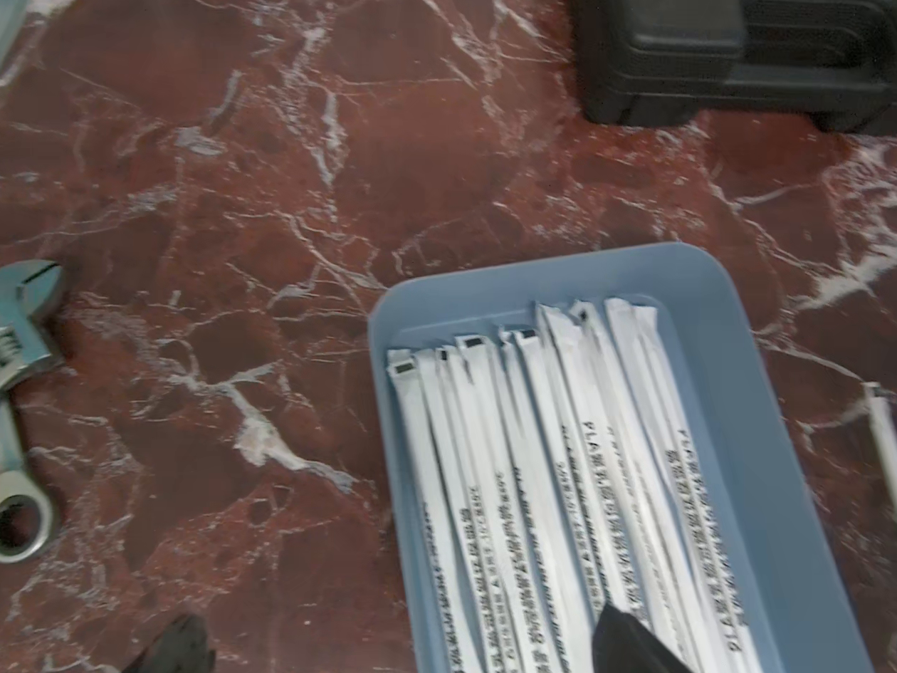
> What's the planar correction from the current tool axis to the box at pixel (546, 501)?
7.2 centimetres right; 7.8 centimetres down
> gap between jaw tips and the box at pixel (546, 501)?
About 16.1 centimetres
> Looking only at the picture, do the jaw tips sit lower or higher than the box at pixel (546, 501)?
Lower
